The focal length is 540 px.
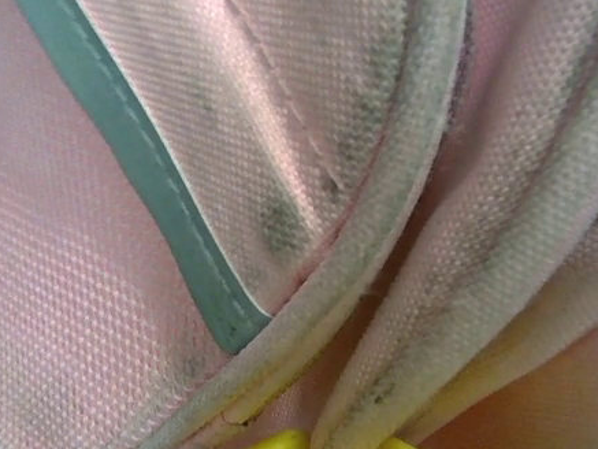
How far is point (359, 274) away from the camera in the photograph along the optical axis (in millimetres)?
76

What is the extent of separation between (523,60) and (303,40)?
31 millimetres

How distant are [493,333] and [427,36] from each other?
0.129 feet

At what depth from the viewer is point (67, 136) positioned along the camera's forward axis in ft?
0.332

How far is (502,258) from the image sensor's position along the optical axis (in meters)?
0.067

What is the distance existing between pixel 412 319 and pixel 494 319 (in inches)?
0.40

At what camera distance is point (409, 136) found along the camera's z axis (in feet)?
0.242

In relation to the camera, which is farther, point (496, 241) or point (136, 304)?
point (136, 304)

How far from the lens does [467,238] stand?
6.8cm

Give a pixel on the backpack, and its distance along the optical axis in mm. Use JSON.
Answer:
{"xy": [81, 208], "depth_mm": 99}

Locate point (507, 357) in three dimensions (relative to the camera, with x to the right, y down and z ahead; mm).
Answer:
(30, 19, 75)

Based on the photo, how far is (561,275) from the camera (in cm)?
7.3

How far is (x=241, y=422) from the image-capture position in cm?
8.6

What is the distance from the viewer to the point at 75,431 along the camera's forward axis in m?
0.096

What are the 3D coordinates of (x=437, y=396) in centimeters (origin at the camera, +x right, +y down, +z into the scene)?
(2.1, 2.5, 7.8)

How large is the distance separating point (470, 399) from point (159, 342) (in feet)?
0.165

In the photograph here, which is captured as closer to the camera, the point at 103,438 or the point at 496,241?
the point at 496,241
